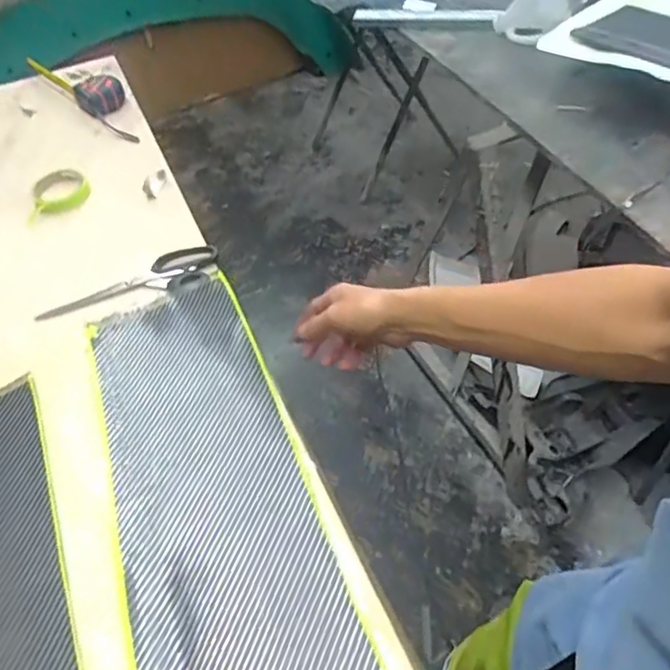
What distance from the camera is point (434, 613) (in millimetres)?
1269

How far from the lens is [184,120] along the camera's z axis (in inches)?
103.39

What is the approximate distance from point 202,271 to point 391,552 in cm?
89.3

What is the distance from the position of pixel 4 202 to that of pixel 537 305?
0.824m

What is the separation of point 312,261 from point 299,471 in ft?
4.460

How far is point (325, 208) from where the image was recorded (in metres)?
2.161

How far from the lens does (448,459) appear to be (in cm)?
149.5

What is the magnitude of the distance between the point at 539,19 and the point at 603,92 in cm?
22.4

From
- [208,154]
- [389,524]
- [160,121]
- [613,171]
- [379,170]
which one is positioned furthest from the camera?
[160,121]

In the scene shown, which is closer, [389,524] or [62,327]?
[62,327]

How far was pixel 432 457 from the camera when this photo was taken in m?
1.506

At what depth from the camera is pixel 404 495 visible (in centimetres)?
146.3

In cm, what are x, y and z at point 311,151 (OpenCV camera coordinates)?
(-9.8, -75.9, 241.7)

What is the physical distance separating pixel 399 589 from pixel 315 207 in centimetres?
136.0

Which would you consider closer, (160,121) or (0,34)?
(0,34)

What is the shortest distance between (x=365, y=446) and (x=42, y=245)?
38.14 inches

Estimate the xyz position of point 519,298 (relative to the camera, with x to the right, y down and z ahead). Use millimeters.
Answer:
(142, -28, 454)

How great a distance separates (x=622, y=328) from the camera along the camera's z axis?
0.392m

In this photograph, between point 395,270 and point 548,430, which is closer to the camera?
point 548,430

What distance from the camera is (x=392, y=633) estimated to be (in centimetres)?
49.5

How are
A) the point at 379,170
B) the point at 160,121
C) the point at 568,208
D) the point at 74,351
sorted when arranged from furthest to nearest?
the point at 160,121 > the point at 379,170 > the point at 568,208 > the point at 74,351

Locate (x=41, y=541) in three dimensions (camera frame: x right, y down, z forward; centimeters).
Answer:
(-28.9, 20.3, 58.6)

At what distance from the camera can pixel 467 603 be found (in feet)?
4.206
